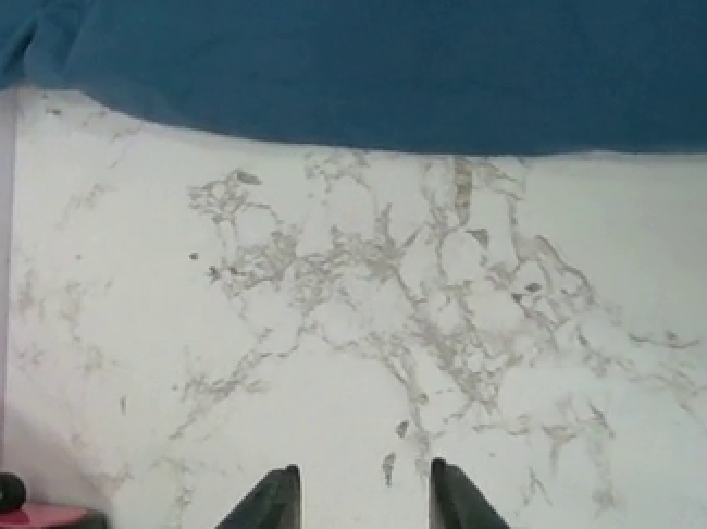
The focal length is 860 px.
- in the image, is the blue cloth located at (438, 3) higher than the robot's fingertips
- Yes.
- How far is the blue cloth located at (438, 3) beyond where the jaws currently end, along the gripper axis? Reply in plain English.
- Looking down the gripper's axis, the fingertips are behind the blue cloth by 9.3 inches.
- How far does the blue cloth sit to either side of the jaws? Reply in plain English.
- Compared with the fingertips, the blue cloth sits off to the side by 1.1 inches right.
